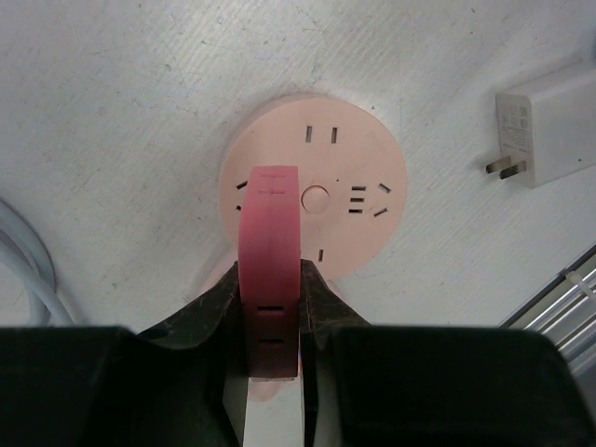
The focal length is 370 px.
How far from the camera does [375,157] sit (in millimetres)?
186

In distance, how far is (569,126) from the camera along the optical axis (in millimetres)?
194

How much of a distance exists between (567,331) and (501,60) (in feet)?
0.771

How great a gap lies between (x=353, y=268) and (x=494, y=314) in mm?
147

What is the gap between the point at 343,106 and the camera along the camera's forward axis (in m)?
0.174

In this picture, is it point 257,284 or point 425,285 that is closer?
point 257,284

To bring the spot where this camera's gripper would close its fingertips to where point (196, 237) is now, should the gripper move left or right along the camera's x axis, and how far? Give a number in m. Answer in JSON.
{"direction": "left", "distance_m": 0.051}

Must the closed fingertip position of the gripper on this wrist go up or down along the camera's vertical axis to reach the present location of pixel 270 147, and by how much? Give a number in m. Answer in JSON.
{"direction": "up", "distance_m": 0.055}

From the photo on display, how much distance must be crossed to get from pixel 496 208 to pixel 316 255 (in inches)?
5.20

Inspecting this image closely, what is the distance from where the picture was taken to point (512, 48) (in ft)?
0.663

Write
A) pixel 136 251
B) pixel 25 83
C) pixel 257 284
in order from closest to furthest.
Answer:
pixel 257 284 < pixel 25 83 < pixel 136 251

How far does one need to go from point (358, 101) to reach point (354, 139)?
0.034m

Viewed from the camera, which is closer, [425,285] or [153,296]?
[153,296]

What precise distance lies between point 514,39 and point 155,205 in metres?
0.221

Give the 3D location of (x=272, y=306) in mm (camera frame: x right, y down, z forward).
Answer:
(-5, 22, 100)

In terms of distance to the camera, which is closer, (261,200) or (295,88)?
(261,200)

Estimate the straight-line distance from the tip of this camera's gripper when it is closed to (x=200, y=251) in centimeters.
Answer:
9.0

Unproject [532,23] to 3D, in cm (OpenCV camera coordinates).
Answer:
(13.2, -11.1, 19.8)

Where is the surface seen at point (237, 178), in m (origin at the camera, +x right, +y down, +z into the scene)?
(-0.026, -0.024, 0.180)

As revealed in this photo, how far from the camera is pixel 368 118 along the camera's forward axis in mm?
178

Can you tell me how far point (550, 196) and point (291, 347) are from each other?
0.271 meters

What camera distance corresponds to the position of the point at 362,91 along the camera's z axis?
0.656ft

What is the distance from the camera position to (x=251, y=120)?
17.6cm

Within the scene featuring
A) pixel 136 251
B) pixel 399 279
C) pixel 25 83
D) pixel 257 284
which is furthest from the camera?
pixel 399 279

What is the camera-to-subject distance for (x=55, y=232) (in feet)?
0.677

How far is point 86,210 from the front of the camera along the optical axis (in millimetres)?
204

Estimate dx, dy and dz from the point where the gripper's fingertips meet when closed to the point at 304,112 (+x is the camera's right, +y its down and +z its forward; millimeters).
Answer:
(12, -71, 23)
